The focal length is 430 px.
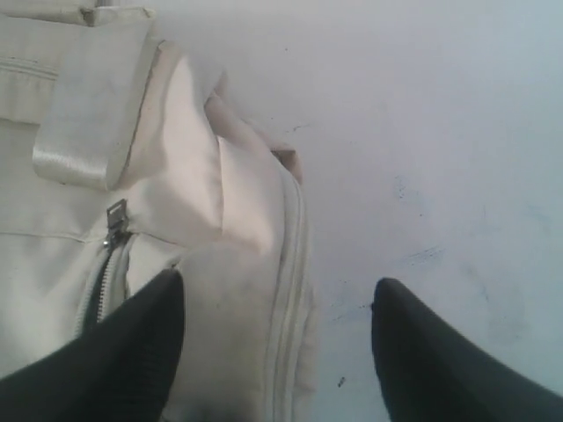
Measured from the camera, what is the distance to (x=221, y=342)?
0.188m

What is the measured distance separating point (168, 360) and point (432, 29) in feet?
1.058

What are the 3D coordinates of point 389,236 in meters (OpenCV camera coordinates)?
(0.080, 0.033, 0.317)

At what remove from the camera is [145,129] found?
9.98 inches

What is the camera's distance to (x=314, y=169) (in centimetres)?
32.8

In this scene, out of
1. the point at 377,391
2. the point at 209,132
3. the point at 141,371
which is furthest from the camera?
the point at 377,391

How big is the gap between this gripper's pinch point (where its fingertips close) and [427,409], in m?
0.048

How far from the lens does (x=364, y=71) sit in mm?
338

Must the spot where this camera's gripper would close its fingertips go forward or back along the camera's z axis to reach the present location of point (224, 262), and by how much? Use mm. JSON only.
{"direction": "forward", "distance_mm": 65}

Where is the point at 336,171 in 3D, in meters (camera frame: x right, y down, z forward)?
(0.042, -0.015, 0.327)

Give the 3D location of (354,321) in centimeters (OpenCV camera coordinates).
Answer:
(5.3, 9.2, 31.0)

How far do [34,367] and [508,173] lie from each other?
327mm

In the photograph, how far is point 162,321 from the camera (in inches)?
3.89

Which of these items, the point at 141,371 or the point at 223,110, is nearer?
the point at 141,371

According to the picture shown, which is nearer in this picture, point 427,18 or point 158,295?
point 158,295

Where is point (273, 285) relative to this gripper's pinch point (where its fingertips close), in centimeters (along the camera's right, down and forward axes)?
(-0.3, 0.9, 7.2)

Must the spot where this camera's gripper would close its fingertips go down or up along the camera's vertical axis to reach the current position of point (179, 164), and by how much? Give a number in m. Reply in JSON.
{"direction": "up", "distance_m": 0.046}

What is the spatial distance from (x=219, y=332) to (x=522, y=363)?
229 millimetres

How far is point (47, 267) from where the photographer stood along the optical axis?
0.227 metres

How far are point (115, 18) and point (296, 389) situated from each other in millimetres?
290

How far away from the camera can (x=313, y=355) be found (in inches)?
8.49

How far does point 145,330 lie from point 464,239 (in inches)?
10.89

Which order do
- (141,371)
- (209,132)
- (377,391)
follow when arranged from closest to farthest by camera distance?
1. (141,371)
2. (209,132)
3. (377,391)

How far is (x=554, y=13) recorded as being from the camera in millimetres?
338

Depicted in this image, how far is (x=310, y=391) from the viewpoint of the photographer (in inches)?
8.41

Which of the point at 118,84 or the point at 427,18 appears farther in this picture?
the point at 427,18

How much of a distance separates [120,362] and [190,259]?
0.106 metres
